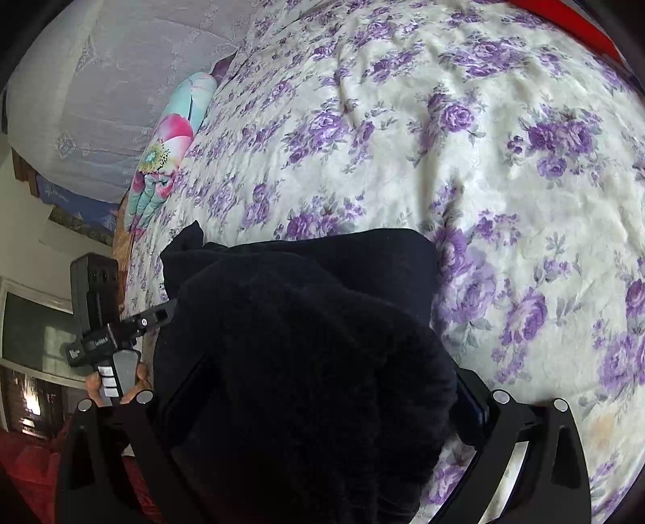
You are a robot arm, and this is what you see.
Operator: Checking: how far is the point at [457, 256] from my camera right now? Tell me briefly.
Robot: Looks like 0.094 meters.
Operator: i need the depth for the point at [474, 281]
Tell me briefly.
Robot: Close to 0.087 meters.
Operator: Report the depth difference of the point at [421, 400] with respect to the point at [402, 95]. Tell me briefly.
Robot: Around -0.071 meters, I think.
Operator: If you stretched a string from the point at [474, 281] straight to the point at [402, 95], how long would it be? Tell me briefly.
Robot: 0.138 meters or so.
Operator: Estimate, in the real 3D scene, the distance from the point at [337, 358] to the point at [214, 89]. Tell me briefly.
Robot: Best guess: 0.828 meters.
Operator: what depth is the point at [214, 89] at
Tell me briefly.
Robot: Its depth is about 0.545 meters.
